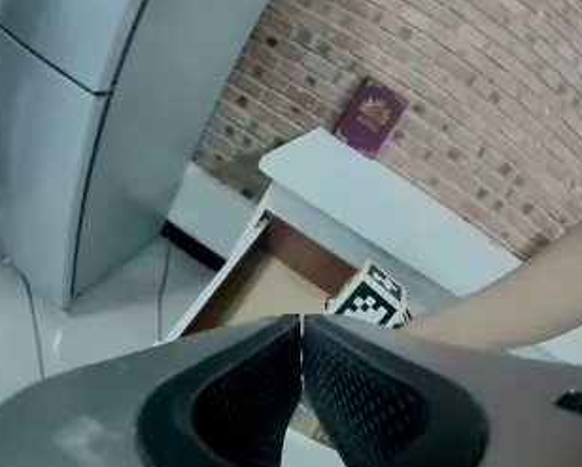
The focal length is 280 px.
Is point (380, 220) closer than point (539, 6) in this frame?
Yes

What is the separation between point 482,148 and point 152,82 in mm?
1007

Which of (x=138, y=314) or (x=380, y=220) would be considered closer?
(x=380, y=220)

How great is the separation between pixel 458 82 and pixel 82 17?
100.8 cm

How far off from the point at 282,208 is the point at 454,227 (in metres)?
0.560

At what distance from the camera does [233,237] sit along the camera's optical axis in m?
1.157

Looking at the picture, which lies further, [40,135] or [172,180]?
[172,180]

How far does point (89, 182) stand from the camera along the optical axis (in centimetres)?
55.4

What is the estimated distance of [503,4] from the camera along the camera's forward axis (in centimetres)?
60.4

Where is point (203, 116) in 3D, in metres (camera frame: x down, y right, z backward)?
(-0.382, -0.296, -0.877)

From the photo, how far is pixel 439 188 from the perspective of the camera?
0.929m

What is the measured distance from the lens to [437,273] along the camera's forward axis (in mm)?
440

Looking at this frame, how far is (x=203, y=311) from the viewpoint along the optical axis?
45.3 cm

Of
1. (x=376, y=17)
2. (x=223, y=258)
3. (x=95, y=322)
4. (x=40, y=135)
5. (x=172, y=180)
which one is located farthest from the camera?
(x=223, y=258)

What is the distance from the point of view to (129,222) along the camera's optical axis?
85.9 centimetres

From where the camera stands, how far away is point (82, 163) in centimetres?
48.8

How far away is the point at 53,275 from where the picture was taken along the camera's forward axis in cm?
66.3

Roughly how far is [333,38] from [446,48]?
1.220ft

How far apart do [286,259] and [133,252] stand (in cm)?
72.6

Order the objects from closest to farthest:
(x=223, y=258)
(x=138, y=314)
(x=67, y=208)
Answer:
1. (x=67, y=208)
2. (x=138, y=314)
3. (x=223, y=258)

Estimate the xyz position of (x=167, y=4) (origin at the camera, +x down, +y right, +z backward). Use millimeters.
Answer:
(-412, -236, -402)

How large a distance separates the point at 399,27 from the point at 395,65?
4.91 inches

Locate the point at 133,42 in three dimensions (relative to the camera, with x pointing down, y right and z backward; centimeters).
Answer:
(-32.9, -28.8, -40.3)
